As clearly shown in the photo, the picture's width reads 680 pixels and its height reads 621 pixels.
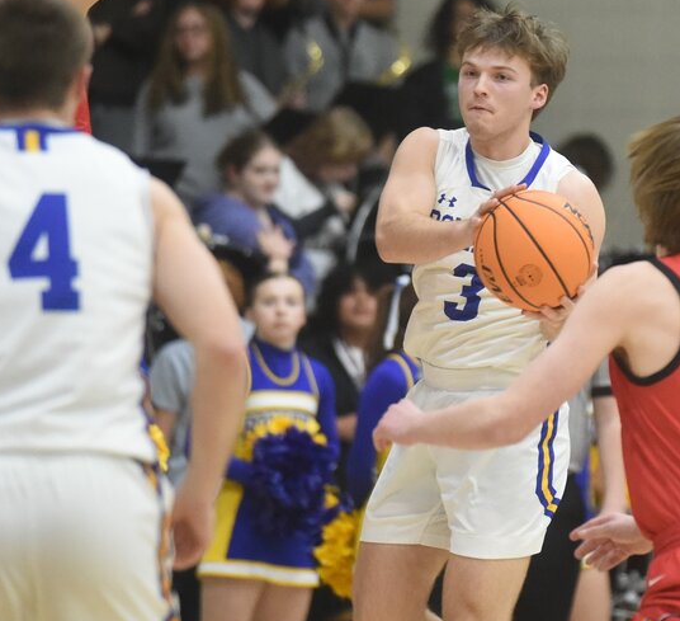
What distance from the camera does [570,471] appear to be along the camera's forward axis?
48.4ft

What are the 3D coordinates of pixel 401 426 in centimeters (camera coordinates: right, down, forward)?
(14, 27, 845)

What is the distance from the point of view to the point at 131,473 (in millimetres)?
7288

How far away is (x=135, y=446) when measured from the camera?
7.31 m

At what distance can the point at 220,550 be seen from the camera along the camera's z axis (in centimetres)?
1432

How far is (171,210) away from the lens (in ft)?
24.5

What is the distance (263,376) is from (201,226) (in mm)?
2898

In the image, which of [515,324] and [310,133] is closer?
[515,324]

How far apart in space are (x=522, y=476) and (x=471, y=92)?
113cm

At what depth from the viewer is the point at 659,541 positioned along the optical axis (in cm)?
835

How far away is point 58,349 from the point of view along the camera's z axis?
7.16 meters

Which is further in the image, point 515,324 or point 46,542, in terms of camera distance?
point 515,324

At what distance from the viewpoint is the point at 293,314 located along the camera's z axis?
1493 centimetres

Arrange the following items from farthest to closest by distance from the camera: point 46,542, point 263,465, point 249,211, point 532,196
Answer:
point 249,211 → point 263,465 → point 532,196 → point 46,542

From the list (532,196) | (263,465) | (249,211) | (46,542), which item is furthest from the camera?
(249,211)

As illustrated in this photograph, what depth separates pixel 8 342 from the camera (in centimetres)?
713

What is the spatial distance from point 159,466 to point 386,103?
13390mm

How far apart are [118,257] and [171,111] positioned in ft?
41.5

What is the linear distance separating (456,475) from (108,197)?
10.7 ft

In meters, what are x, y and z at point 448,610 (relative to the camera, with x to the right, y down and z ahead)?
(0.31, 0.85, 10.40)

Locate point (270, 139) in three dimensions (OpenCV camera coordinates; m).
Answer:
(-0.38, -0.93, 19.83)

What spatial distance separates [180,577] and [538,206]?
22.2ft

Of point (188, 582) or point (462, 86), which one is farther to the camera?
point (188, 582)
